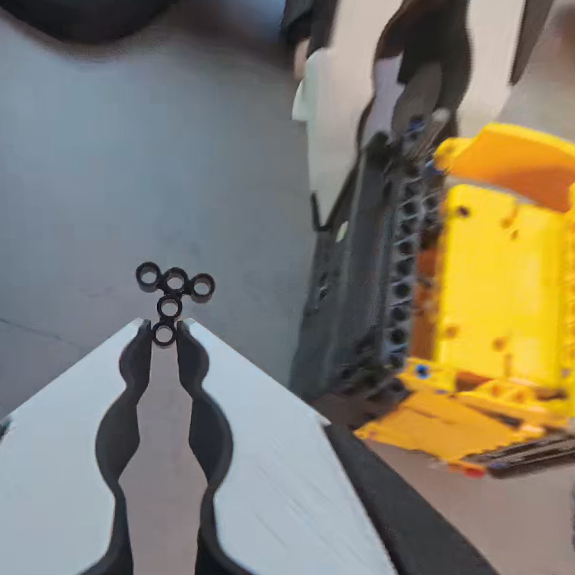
The camera is separated from the model @ (519, 292) by eight inches.
The camera is separated from pixel (324, 14) by eight inches.
The camera is separated from pixel (313, 280) by nine inches.
The camera is separated from pixel (505, 375) by seven inches.
